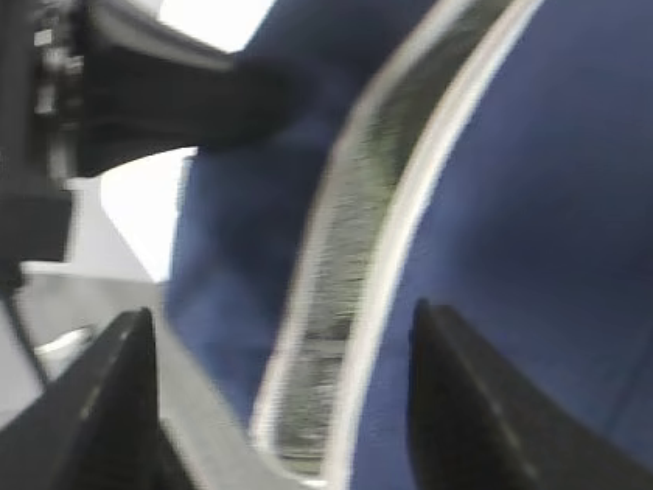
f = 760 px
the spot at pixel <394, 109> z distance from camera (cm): 25
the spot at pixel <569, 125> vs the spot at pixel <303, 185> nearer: spot at pixel <569, 125>
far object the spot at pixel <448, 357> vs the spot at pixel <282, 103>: spot at pixel <282, 103>
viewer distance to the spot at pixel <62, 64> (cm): 21
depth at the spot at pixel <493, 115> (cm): 19
